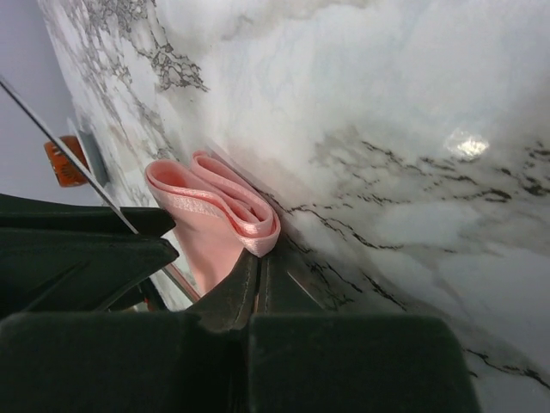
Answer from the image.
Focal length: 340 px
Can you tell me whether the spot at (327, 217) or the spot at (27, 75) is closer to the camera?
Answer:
The spot at (327, 217) is closer.
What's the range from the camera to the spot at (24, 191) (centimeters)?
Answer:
About 68.1 cm from the camera.
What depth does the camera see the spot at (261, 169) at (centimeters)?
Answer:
Somewhere near 13.7 cm.
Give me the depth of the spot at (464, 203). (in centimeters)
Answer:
That's 7.2 cm.
